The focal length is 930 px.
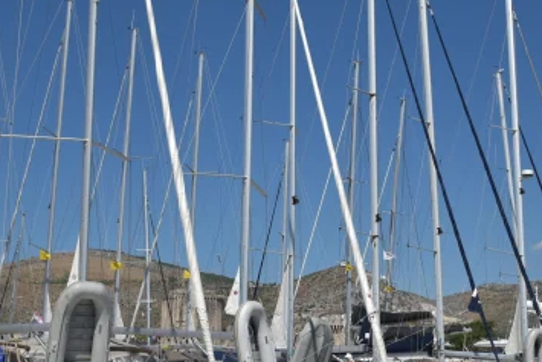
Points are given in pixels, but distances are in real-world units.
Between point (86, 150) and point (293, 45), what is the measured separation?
34.1 ft

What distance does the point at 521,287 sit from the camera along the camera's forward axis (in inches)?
1335

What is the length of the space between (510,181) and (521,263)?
5636 millimetres

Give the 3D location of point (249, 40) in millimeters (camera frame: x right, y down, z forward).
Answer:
(-549, -3619, 24091)

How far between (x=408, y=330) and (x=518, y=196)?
7.01 metres

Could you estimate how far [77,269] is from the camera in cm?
2175

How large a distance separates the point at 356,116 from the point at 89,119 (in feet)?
64.0

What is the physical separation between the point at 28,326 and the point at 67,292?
1496 millimetres

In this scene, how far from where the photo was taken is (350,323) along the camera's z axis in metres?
34.5

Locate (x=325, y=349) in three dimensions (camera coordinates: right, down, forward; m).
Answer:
(1.39, 4.23, 23.16)

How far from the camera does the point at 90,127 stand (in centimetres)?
1994

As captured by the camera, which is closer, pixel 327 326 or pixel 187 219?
pixel 187 219

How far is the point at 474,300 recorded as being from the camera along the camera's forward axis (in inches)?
1292

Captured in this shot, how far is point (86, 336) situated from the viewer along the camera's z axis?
1939 centimetres

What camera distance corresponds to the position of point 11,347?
2708cm

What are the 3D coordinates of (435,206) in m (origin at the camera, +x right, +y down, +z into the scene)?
(5.79, 0.92, 32.48)

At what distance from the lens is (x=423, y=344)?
37330 millimetres

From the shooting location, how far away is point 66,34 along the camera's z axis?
35.2 metres

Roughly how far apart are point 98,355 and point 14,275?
815 inches

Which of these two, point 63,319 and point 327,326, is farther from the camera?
point 327,326
